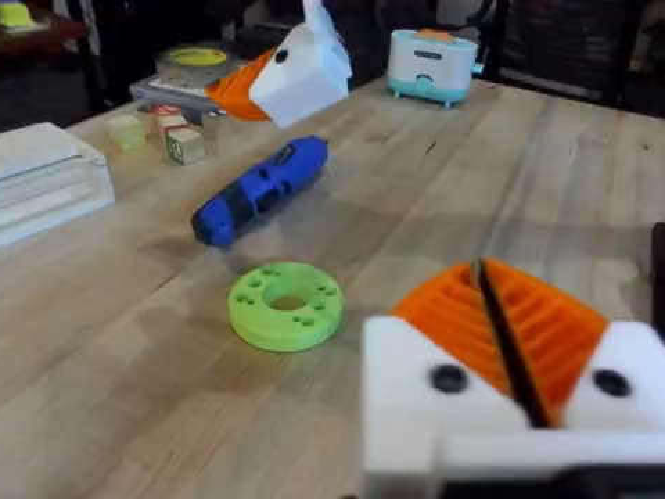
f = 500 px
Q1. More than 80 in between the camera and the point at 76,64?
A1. Yes

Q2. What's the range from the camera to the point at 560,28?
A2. 164.0 cm

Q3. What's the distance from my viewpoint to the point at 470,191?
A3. 58.6 cm

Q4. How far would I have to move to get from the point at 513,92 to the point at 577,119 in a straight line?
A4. 13.7 cm

